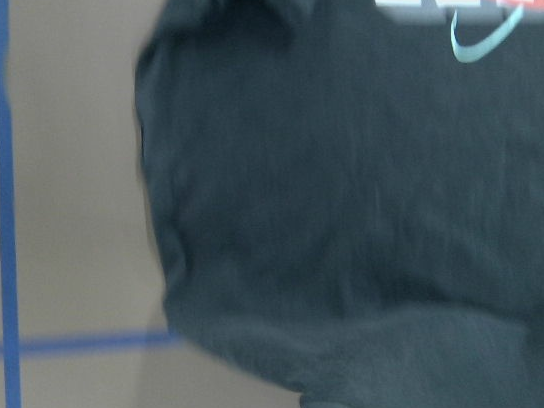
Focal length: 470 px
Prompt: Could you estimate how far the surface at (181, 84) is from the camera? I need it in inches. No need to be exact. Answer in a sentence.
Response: Relative to the camera, the surface at (181, 84) sits at a depth of 13 in.

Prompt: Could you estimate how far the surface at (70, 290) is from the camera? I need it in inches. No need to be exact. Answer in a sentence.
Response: Relative to the camera, the surface at (70, 290) sits at a depth of 13 in.

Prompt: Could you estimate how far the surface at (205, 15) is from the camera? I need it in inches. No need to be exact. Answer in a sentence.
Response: Relative to the camera, the surface at (205, 15) sits at a depth of 13 in.

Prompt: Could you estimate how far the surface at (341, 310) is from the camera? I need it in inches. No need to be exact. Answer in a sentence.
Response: Relative to the camera, the surface at (341, 310) sits at a depth of 13 in.

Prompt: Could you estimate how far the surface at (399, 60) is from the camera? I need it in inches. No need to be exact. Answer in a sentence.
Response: Relative to the camera, the surface at (399, 60) sits at a depth of 14 in.

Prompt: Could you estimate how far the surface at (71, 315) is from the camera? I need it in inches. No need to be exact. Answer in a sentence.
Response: Relative to the camera, the surface at (71, 315) sits at a depth of 13 in.

